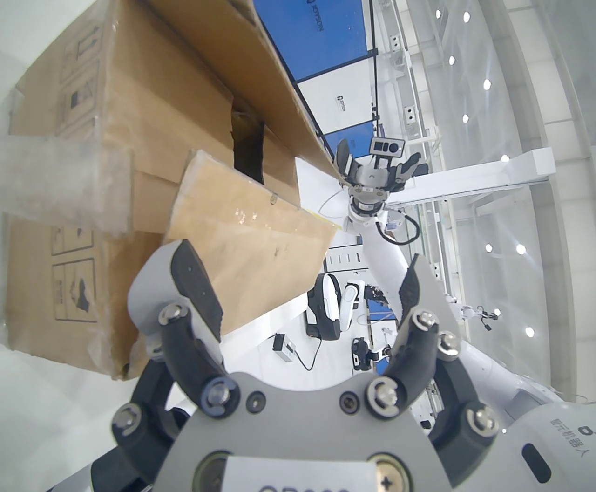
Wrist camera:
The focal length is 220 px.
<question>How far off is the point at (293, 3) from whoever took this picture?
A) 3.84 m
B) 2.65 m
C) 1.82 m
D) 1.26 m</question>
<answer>C</answer>
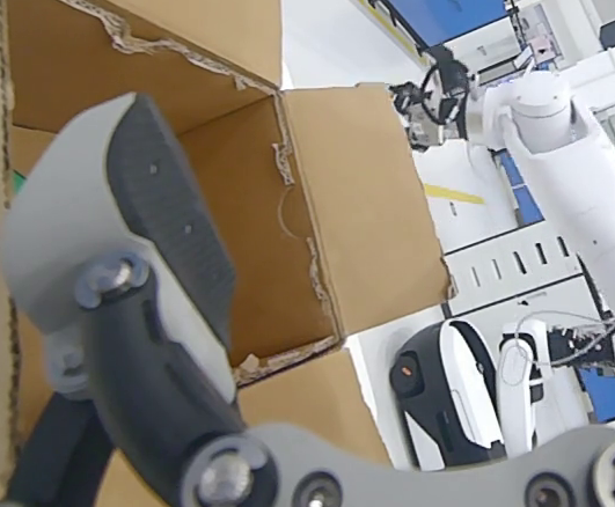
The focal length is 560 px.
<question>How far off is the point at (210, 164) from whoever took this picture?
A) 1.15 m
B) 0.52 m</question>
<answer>B</answer>
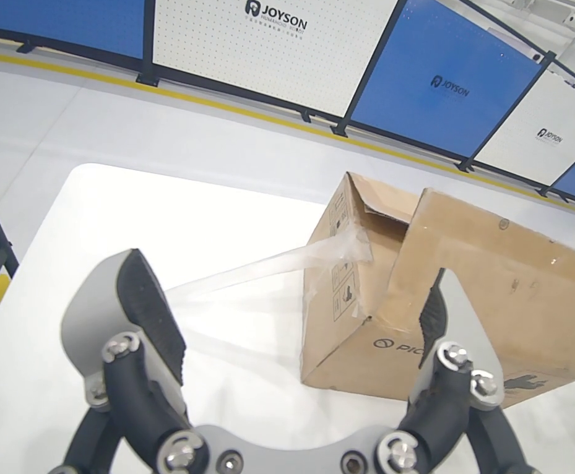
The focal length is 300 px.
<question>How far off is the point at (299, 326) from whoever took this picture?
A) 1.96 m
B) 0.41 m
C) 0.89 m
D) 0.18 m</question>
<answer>B</answer>
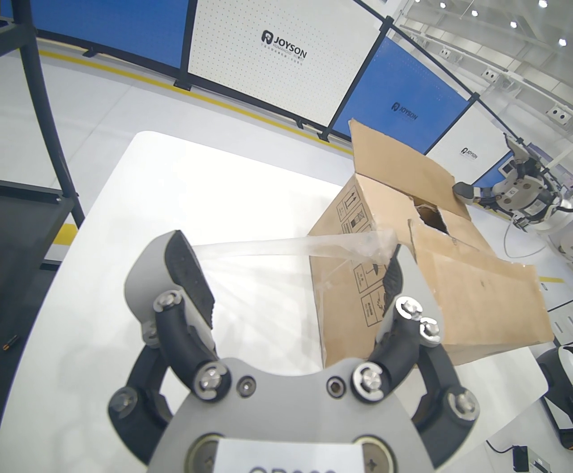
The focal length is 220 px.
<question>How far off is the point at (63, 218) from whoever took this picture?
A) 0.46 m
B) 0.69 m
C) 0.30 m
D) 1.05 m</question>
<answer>A</answer>
